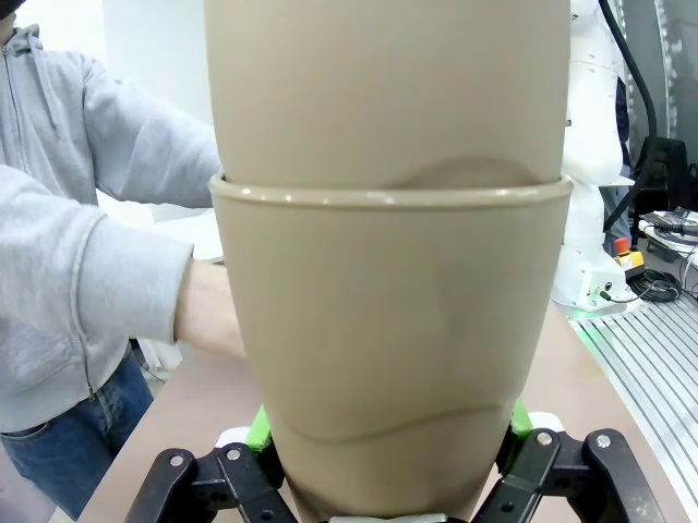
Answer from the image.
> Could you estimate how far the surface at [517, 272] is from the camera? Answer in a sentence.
The depth of the surface at [517, 272] is 6.2 cm.
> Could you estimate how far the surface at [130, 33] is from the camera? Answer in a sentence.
The depth of the surface at [130, 33] is 161.0 cm.
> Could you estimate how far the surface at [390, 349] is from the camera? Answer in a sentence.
The depth of the surface at [390, 349] is 6.5 cm.
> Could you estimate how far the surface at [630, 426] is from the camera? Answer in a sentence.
The depth of the surface at [630, 426] is 32.9 cm.
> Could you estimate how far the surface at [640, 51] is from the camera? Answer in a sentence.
The depth of the surface at [640, 51] is 274.8 cm.
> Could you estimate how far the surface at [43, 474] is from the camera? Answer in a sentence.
The depth of the surface at [43, 474] is 44.8 cm.
